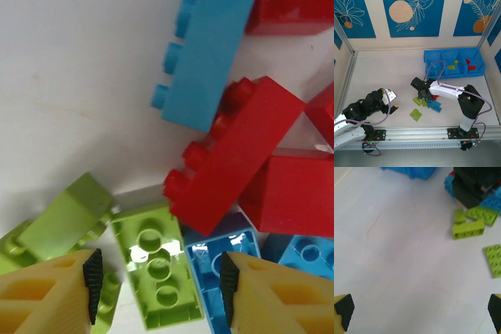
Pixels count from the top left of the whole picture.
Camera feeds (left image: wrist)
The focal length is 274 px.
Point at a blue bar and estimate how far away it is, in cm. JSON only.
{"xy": [204, 62], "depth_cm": 9.8}
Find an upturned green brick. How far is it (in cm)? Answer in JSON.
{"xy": [156, 271], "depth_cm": 13.9}
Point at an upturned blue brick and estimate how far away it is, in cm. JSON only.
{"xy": [216, 254], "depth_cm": 12.3}
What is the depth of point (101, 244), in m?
0.14
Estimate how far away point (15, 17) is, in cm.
12.6
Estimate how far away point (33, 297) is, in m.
0.07
